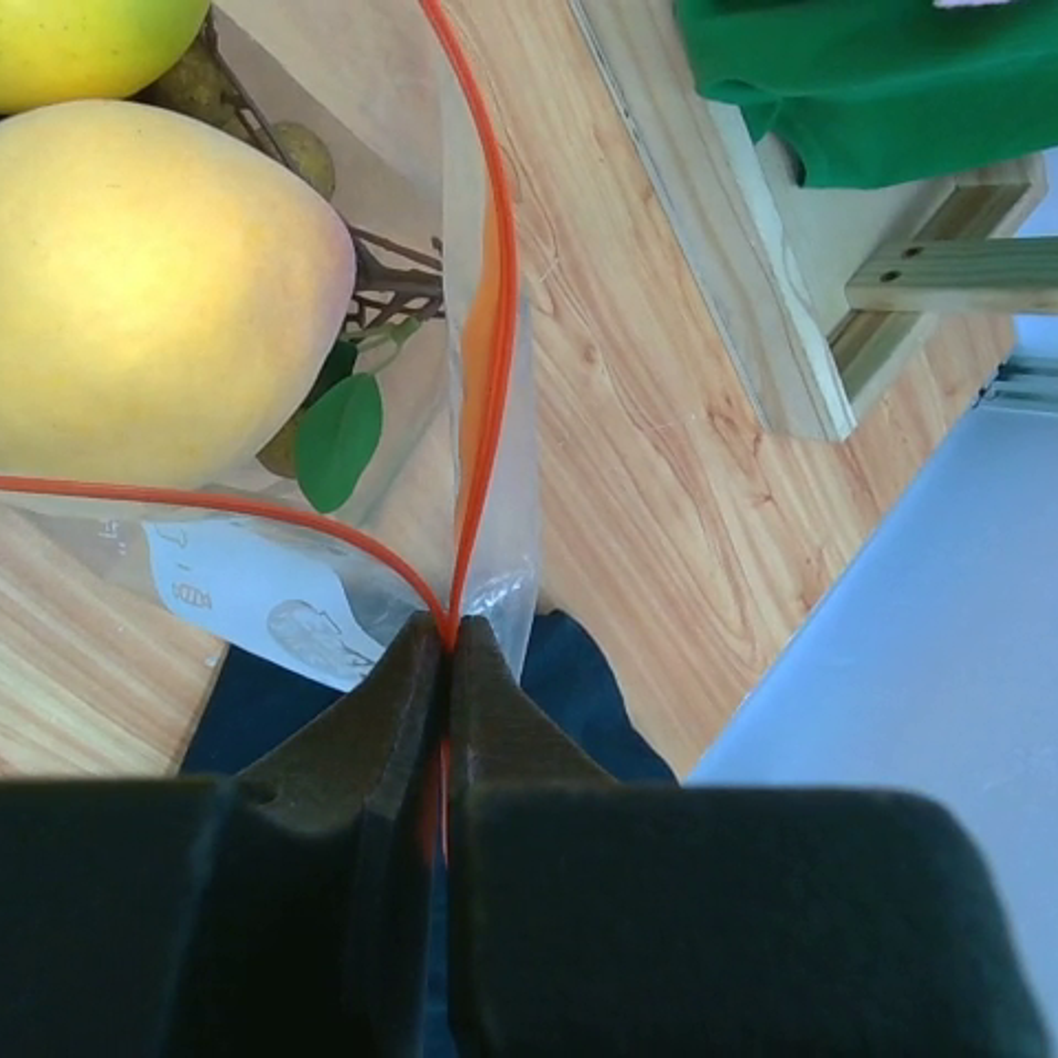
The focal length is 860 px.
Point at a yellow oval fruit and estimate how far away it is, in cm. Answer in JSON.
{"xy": [120, 287], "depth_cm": 14.6}
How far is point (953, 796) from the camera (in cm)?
50.0
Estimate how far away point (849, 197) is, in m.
0.496
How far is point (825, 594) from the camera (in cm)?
61.1
